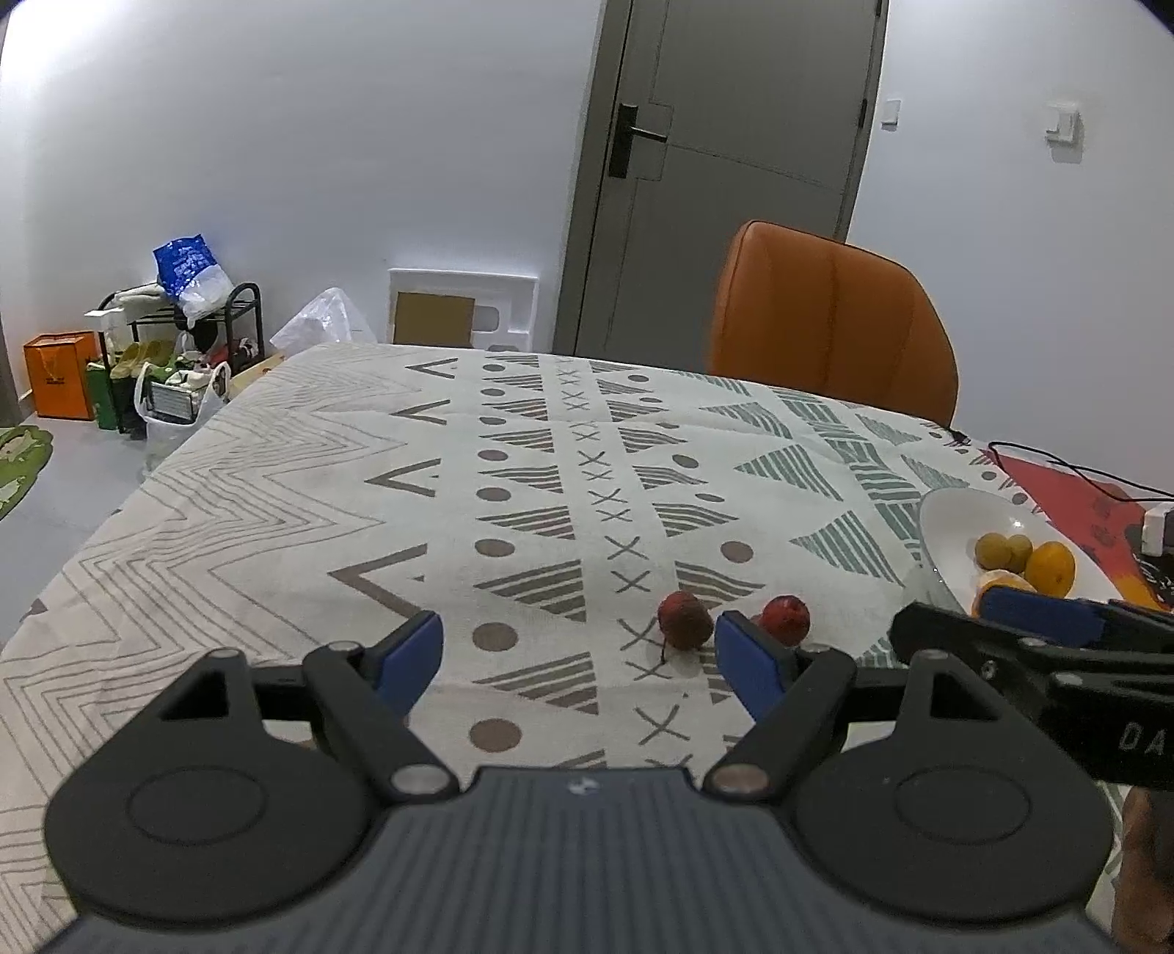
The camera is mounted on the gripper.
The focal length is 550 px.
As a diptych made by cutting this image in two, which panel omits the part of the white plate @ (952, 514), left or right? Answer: left
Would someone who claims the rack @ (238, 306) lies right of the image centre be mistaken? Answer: yes
